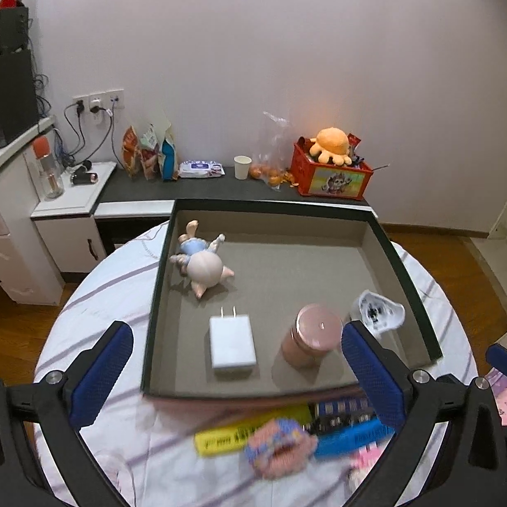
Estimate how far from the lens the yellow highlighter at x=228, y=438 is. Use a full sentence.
The yellow highlighter at x=228, y=438 appears at a camera distance of 6.7 in.
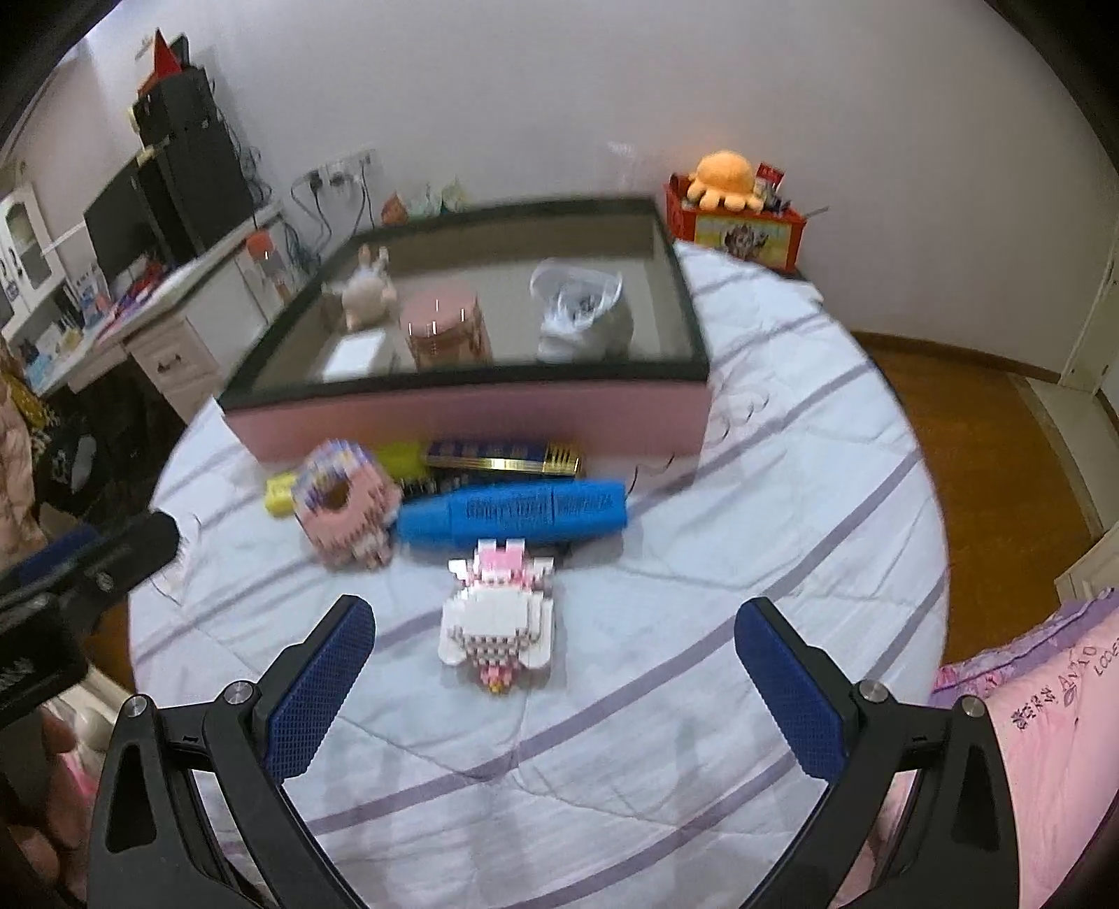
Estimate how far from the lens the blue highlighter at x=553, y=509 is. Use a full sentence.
The blue highlighter at x=553, y=509 appears at a camera distance of 7.0 in.
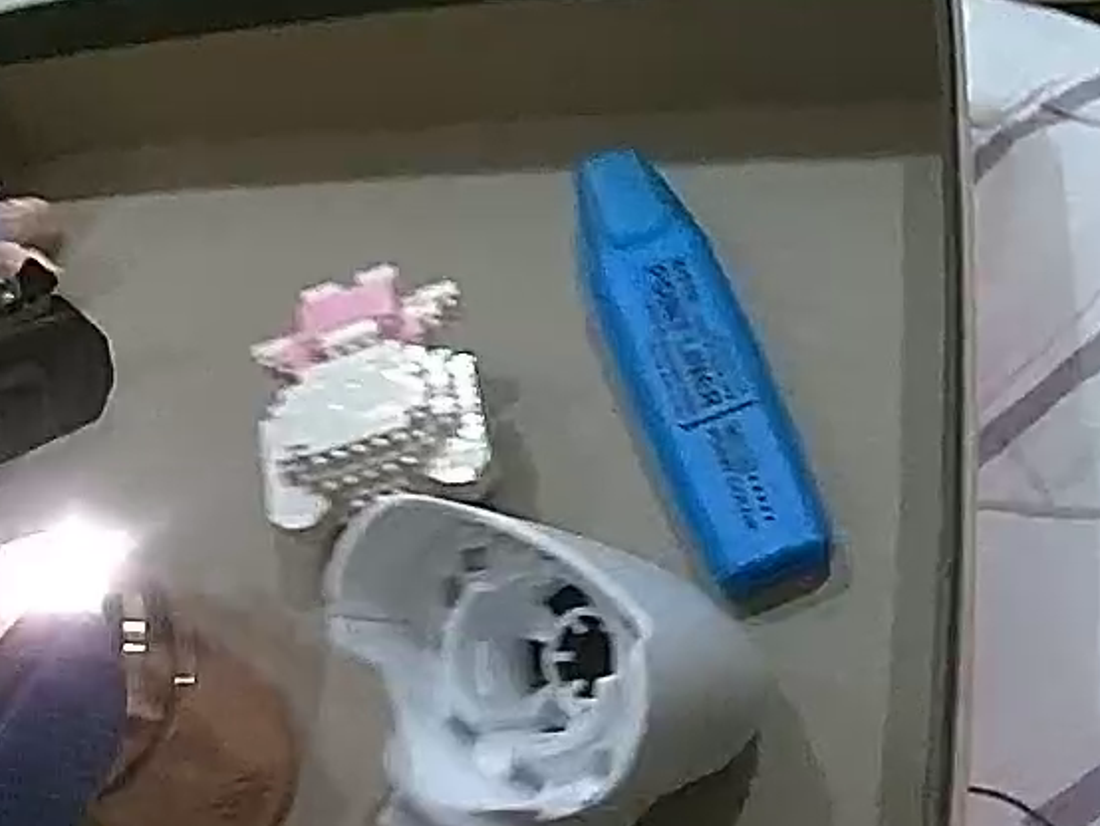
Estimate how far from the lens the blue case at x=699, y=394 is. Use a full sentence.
The blue case at x=699, y=394 appears at a camera distance of 8.8 in.
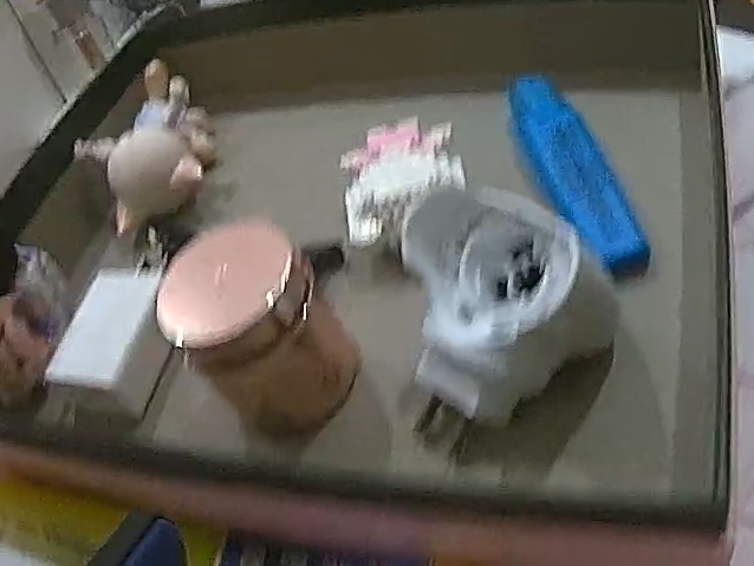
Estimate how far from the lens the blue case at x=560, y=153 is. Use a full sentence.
The blue case at x=560, y=153 appears at a camera distance of 10.4 in.
